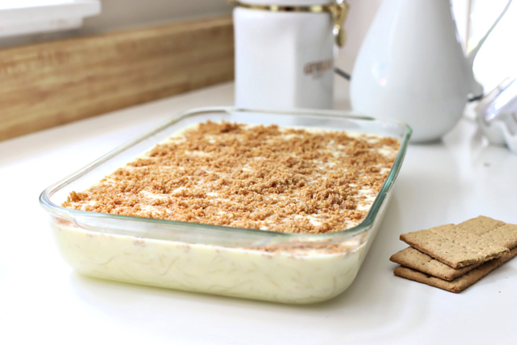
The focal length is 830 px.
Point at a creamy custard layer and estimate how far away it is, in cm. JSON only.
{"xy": [239, 199], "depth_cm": 67.6}
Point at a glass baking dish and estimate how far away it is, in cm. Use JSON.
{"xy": [212, 242], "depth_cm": 58.1}
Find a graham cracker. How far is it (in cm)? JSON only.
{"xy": [459, 243], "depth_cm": 65.4}
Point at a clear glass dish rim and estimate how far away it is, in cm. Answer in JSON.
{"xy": [234, 230], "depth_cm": 57.1}
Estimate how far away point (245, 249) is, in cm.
58.0
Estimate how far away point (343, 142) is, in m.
0.847
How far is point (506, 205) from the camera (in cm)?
78.4
